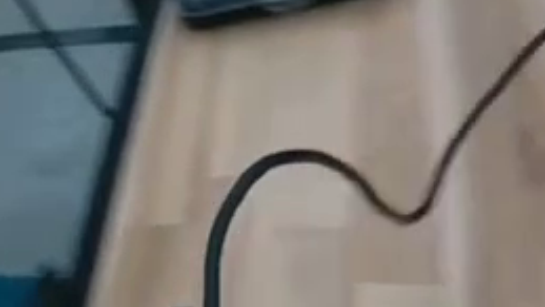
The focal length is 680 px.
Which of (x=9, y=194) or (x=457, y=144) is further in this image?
(x=9, y=194)

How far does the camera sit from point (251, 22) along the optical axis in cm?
51.2

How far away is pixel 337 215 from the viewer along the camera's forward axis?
0.389 m

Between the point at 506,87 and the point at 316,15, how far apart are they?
13.8 cm

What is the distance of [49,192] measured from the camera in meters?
1.398

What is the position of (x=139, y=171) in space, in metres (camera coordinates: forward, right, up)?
(0.424, -0.084, -0.011)

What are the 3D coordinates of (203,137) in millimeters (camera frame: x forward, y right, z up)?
(439, -46, 10)

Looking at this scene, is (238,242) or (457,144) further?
(457,144)

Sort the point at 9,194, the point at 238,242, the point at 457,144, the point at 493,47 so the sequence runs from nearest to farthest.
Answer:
the point at 238,242 < the point at 457,144 < the point at 493,47 < the point at 9,194

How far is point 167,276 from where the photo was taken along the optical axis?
14.55 inches

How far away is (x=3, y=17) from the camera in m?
1.848

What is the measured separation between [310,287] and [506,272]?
3.72 inches

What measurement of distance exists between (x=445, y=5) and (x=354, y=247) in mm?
207

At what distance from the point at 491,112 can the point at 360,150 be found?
78 mm

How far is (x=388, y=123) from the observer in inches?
17.05

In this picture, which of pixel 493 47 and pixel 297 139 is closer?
pixel 297 139

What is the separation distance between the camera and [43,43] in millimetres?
1744

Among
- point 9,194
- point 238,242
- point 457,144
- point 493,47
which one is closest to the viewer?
point 238,242

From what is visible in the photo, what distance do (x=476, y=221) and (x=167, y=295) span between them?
0.547 ft

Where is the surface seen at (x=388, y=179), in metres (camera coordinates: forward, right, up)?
(0.404, 0.063, -0.016)

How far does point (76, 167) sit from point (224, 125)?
3.523 feet

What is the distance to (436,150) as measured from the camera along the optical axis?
0.416 meters

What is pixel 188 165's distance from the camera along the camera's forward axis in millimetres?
425
